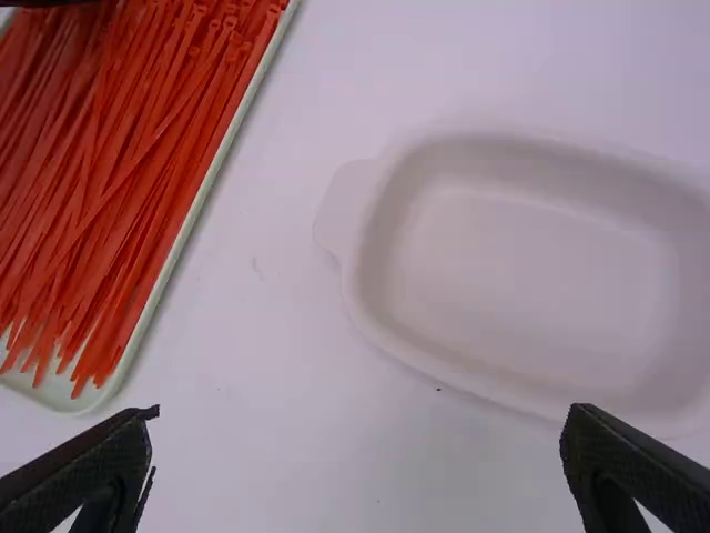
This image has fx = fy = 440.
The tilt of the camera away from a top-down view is 20 deg.
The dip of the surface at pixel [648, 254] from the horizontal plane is 13 deg.
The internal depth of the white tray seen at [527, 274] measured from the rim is 3.9 centimeters.
